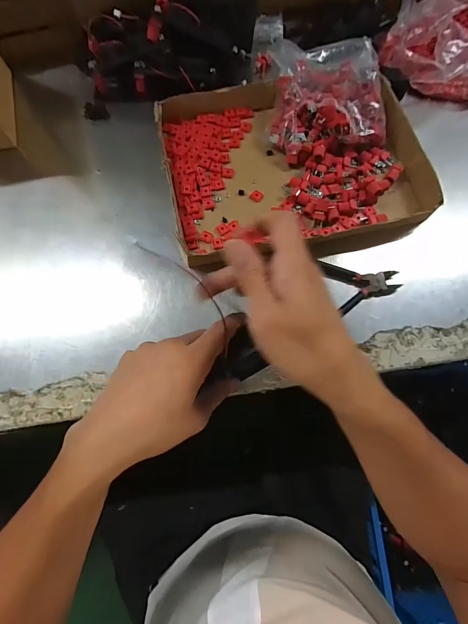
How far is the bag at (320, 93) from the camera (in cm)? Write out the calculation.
Endpoints: (287, 40), (287, 155)
True span: about 14.7 cm
Span in the image = 155 - 40 = 115 px
Focal length: about 320 px
Depth = focal length * true span / span in the image = 320 * 14.7 / 115 = 40.9 cm
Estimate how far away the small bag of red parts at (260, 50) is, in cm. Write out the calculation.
Endpoints: (270, 15), (262, 80)
True span: about 9.8 cm
Span in the image = sqrt((270 - 262)^2 + (80 - 15)^2) = 65 px
Depth = focal length * true span / span in the image = 320 * 9.8 / 65 = 48.2 cm
